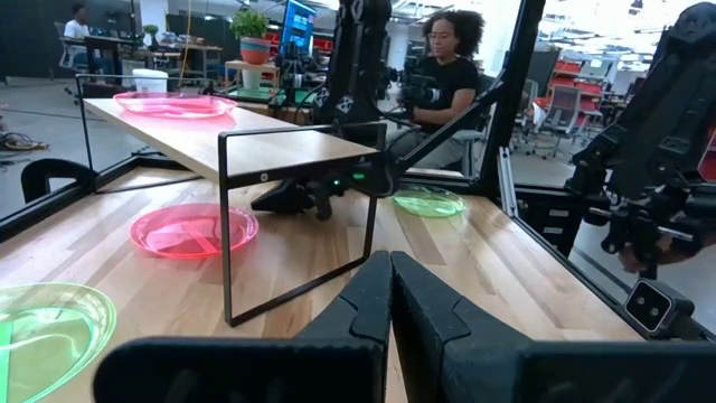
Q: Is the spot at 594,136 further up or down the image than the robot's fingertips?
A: In the image, the spot at 594,136 appears further up.
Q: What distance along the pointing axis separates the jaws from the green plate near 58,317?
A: 17.0 centimeters in the pointing direction.
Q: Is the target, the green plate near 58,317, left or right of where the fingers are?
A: left
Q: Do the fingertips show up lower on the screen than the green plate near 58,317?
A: No.
